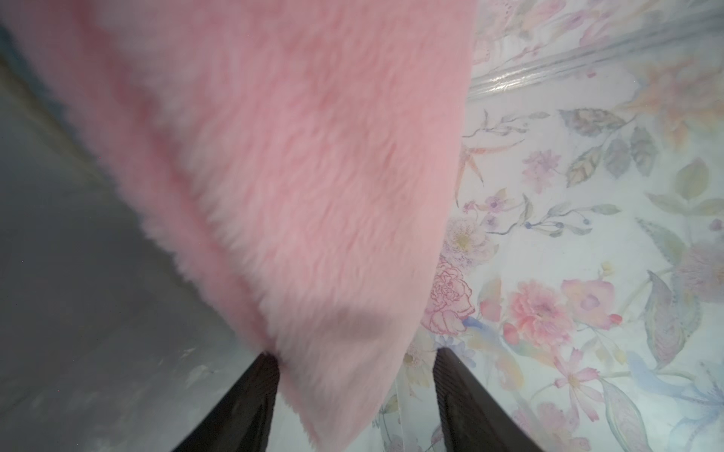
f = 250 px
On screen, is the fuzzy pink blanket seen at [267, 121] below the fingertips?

no

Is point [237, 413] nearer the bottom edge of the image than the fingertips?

yes

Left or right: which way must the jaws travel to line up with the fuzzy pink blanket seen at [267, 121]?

left

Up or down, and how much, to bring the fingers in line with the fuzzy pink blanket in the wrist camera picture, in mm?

up 82 mm

